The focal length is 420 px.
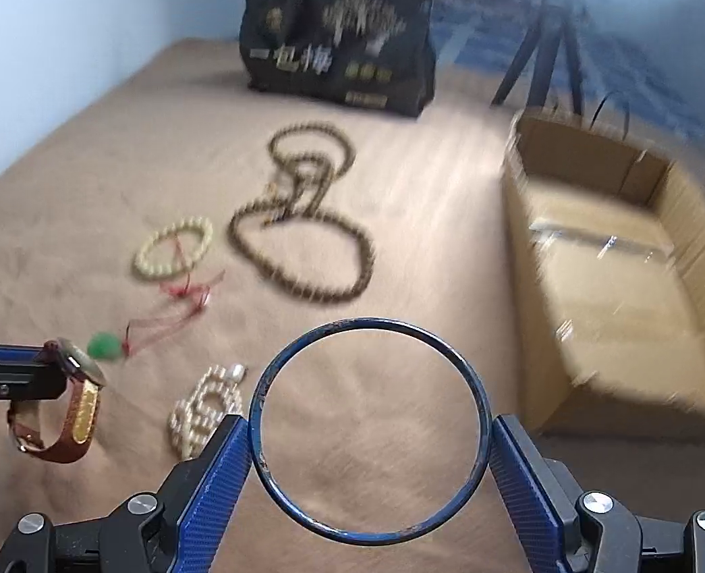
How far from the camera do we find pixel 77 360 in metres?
0.157

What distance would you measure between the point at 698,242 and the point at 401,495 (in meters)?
0.298

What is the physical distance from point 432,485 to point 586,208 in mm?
269

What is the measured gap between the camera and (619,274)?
0.266 metres

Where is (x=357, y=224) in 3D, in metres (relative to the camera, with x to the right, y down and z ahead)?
(0.003, -0.046, 0.303)

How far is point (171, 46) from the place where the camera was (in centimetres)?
61.0

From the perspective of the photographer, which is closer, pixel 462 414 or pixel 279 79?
pixel 462 414

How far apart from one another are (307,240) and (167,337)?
11.6cm

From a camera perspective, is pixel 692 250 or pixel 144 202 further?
pixel 144 202

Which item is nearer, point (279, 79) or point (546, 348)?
point (546, 348)

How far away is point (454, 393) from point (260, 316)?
122 mm

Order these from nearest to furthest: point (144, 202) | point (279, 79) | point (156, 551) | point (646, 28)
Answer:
point (156, 551) → point (144, 202) → point (279, 79) → point (646, 28)

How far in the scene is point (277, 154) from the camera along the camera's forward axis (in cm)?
36.6

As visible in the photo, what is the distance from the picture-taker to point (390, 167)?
1.164 ft

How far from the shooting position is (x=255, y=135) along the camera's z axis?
39.6cm

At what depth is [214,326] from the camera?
24.3cm

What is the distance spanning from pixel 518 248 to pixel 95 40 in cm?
65.0

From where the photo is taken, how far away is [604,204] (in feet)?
1.056

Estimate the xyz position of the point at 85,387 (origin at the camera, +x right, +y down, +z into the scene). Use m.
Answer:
(-0.117, 0.041, 0.149)

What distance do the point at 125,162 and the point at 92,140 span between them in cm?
10.5

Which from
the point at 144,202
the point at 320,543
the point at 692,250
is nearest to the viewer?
the point at 320,543

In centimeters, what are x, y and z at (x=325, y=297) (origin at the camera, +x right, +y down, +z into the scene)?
(-1.7, 0.7, 25.5)

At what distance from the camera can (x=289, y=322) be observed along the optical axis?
0.244 metres
